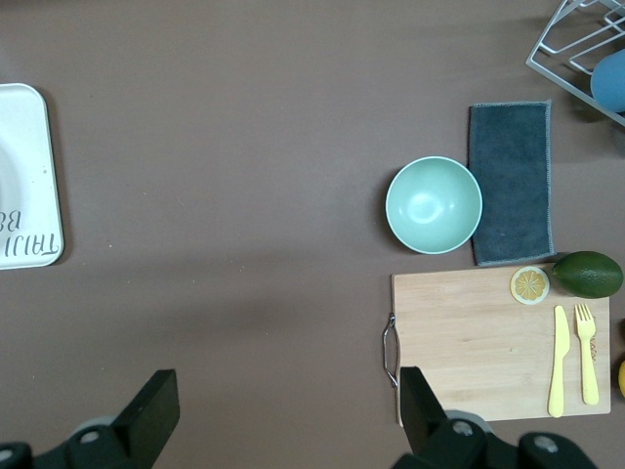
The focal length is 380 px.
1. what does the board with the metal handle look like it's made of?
light-coloured wood
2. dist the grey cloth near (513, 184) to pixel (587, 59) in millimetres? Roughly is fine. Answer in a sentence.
The distance of the grey cloth near (513, 184) from pixel (587, 59) is about 215 mm.
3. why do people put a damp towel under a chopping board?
to stop it slipping
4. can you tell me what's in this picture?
a robot's two dark gripper fingers reach over a brownish-grey table with a cutting board holding yellow cutlery, a cut lemon and an avocado, plus a mint bowl, a dark cloth, a white tray and part of a wire rack.
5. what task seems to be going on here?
maybe a robot handling kitchen items
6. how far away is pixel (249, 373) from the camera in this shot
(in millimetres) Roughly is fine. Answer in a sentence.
From the lens, pixel (249, 373) is about 578 mm away.
